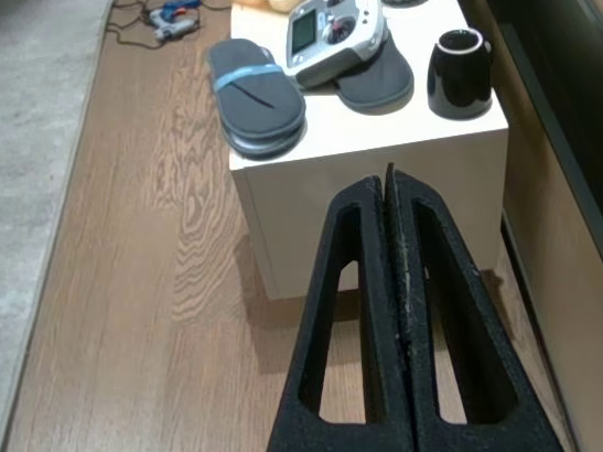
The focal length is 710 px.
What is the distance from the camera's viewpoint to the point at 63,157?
1.68 meters

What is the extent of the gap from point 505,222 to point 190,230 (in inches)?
24.54

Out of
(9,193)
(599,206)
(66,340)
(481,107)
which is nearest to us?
(599,206)

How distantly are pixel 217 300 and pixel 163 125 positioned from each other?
56.6cm

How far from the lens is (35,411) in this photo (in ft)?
4.00

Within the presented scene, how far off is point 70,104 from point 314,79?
998 millimetres

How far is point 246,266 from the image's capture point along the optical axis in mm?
1373

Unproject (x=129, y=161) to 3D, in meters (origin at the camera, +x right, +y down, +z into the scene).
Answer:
(-0.395, -0.151, 1.633)

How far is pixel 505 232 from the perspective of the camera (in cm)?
130.6

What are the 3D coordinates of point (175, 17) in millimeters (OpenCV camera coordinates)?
(-359, -594, 2011)

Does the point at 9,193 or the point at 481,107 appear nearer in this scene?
the point at 481,107

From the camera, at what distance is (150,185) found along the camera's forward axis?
157.0cm

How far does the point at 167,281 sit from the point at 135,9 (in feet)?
3.48

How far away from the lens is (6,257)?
1473 mm

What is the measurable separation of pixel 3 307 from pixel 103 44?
35.14 inches

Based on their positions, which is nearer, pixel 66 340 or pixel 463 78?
pixel 463 78

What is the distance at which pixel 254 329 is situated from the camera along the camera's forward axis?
1.27 meters

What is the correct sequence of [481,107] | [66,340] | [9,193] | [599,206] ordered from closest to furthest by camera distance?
1. [599,206]
2. [481,107]
3. [66,340]
4. [9,193]

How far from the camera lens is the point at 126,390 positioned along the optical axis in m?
1.22

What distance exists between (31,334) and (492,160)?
0.89m

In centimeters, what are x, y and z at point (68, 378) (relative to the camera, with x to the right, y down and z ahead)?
(-40.9, 26.4, 125.3)

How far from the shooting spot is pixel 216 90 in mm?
1018

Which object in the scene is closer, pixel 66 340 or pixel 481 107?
pixel 481 107
